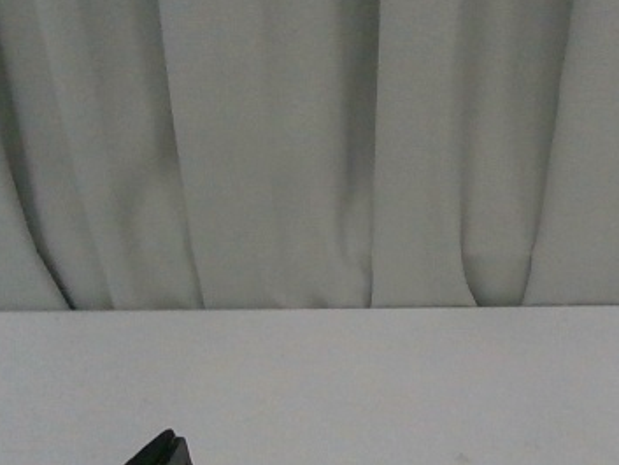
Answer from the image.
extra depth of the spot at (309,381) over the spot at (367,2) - 79 mm
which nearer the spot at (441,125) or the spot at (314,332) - The spot at (441,125)
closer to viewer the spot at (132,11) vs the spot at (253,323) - The spot at (132,11)
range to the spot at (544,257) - 520 mm
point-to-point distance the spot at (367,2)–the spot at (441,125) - 89 mm
